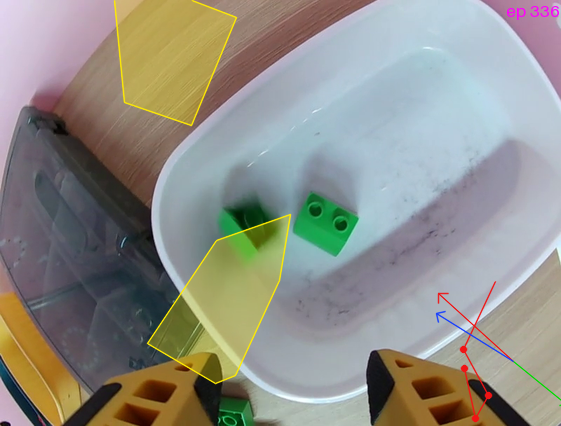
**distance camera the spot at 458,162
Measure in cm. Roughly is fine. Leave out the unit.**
17

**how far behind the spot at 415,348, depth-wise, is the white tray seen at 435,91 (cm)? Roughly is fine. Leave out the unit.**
4

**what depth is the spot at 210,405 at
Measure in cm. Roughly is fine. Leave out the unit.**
8

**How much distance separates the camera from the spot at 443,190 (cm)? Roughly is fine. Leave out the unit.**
18

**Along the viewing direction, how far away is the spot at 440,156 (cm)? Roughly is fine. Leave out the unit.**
18

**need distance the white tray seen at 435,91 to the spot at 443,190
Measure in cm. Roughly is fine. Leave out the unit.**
7

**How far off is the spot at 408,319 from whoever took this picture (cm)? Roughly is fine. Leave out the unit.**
16

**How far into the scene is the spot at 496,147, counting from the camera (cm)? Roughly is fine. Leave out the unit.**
17

